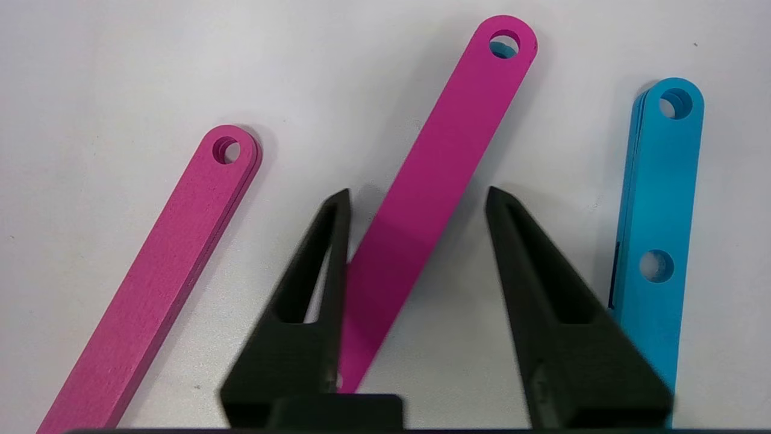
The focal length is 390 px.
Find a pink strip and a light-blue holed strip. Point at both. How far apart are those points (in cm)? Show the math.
Pink strip: at (424, 194), depth ≈ 11.4 cm
Light-blue holed strip: at (665, 137), depth ≈ 12.1 cm
Gap in the image plane ≈ 7.8 cm
Depth gap = 12.1 - 11.4 = 0.7 cm
Distance = √(gap in the image plane² + depth gap²) = √(7.8² + 0.7²) = 7.8 cm
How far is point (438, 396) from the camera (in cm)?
12.3
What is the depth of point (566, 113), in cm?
13.0
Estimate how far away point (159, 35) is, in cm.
13.8
